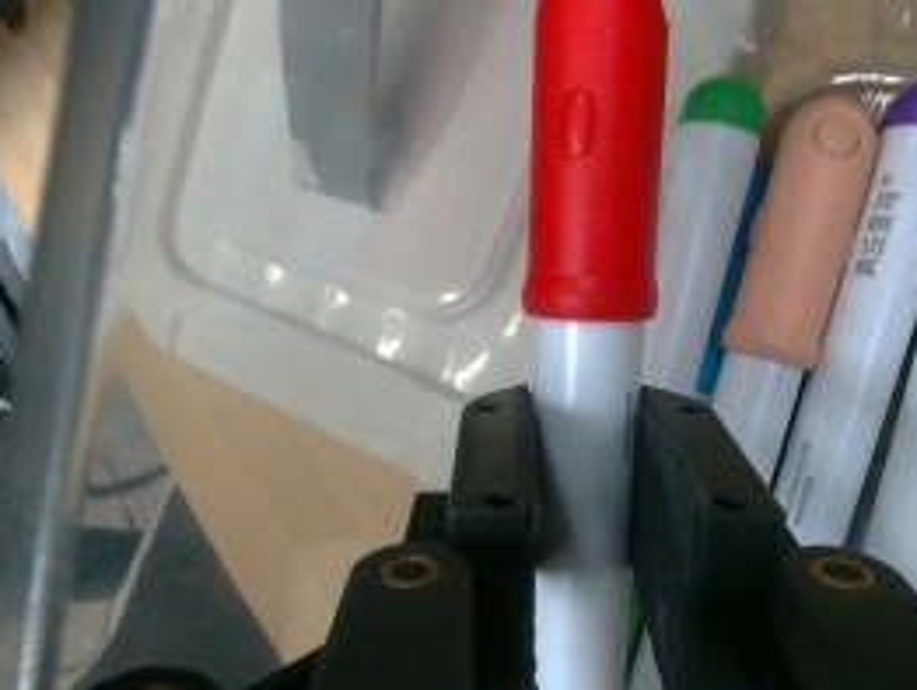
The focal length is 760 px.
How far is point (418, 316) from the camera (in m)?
0.189
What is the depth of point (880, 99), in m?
0.149
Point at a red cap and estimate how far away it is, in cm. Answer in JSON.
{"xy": [603, 36], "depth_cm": 8.7}
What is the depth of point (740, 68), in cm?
15.7
